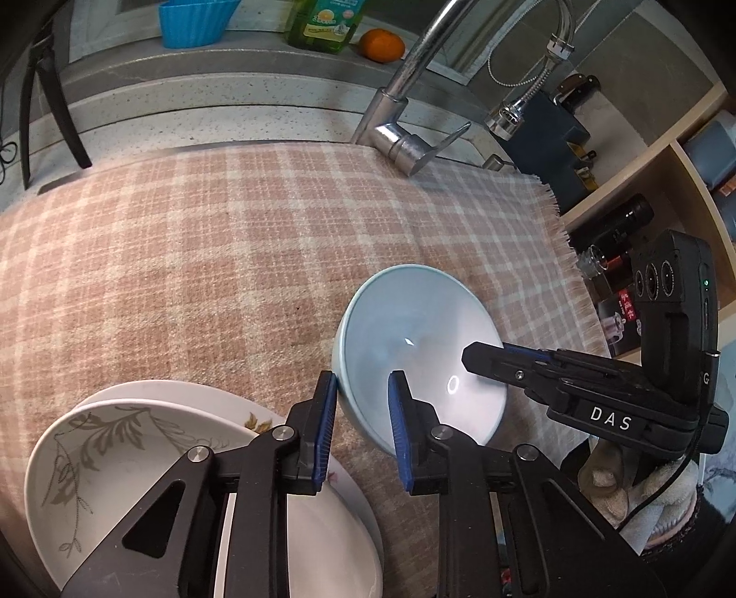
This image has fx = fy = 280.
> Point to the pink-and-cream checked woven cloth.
(207, 239)
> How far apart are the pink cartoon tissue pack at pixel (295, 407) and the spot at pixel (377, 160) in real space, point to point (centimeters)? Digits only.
pink cartoon tissue pack not found
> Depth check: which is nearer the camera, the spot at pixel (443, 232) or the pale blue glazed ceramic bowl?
pale blue glazed ceramic bowl
